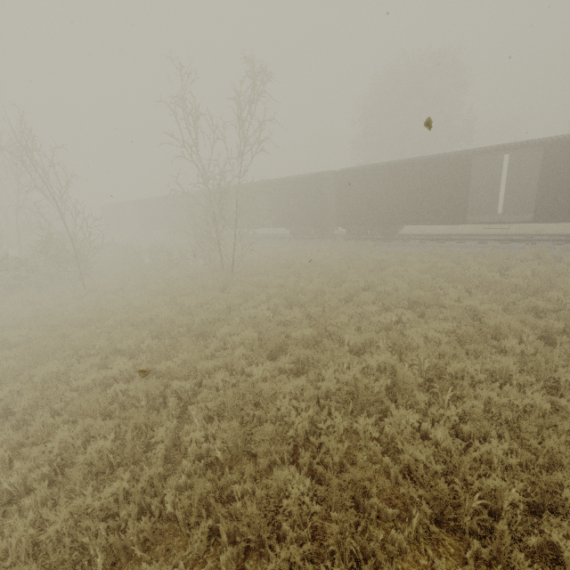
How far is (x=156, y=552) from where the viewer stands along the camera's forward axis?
3.79 m

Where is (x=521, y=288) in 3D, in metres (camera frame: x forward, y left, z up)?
(10.01, -8.30, -0.11)

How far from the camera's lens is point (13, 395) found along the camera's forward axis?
284 inches

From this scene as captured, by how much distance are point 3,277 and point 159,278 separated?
8.48 m

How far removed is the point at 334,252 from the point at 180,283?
9.39m

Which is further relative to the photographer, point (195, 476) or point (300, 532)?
point (195, 476)

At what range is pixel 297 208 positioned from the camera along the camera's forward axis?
21.9 metres

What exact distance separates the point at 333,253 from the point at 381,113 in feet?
78.4

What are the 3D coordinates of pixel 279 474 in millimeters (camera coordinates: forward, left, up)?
(4094, 83, -2719)

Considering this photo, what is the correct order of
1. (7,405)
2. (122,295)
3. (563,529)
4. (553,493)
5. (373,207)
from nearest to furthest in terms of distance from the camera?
(563,529) < (553,493) < (7,405) < (122,295) < (373,207)

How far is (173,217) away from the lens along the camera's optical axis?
32.3m

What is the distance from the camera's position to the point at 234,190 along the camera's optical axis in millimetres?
25219

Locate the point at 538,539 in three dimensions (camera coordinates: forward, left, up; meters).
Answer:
(3.34, -2.97, -2.98)

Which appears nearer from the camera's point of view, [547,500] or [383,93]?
[547,500]

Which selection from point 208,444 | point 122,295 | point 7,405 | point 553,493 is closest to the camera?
point 553,493

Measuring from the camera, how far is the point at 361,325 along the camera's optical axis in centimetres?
873

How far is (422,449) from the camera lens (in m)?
4.39

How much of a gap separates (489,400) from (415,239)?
14720 millimetres

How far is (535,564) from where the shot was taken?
3.03 metres

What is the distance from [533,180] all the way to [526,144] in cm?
397

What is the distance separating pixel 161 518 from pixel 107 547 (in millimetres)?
652

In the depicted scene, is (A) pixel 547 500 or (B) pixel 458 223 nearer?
(A) pixel 547 500

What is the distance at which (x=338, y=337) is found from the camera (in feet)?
27.2
